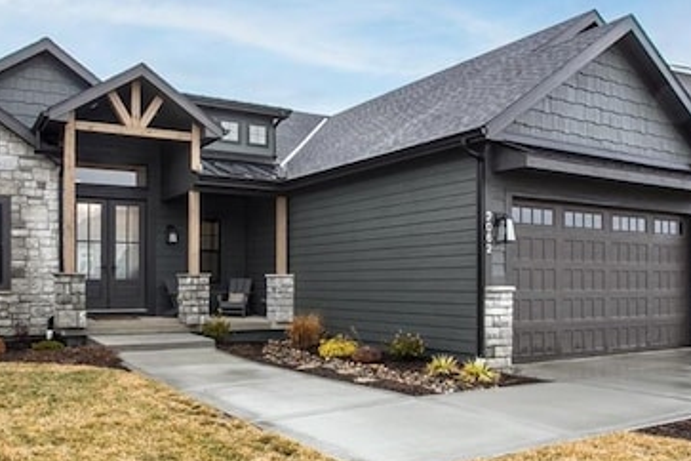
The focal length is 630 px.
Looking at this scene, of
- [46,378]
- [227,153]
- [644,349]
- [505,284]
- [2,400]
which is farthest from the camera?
[227,153]

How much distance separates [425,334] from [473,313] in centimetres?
108

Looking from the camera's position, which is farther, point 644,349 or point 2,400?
point 644,349

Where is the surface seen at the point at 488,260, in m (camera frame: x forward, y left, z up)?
(9.24, -1.98, -0.43)

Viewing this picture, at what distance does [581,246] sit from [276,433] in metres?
7.44

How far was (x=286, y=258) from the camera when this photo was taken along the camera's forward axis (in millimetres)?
13349

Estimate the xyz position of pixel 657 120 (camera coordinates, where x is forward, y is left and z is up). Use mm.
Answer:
(12743, -5736, 2010)

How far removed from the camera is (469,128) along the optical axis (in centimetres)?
931

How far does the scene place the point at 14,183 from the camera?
35.4 ft

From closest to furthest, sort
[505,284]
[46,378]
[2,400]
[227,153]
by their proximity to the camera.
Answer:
[2,400], [46,378], [505,284], [227,153]

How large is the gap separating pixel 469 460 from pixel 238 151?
446 inches

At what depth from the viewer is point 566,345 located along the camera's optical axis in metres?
10.7

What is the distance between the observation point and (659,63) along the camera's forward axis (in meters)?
11.9

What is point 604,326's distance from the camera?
37.5 ft

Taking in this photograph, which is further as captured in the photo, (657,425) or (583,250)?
(583,250)

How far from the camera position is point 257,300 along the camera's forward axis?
46.7 ft

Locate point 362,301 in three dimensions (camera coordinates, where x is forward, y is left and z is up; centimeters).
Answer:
(1132, -27, -128)

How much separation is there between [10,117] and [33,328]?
3.86 meters

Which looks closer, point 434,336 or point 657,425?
point 657,425

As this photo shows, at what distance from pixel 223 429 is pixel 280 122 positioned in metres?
12.3

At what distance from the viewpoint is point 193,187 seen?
11.9 meters

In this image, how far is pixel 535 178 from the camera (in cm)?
1011

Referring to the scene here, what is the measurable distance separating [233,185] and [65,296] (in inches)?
154
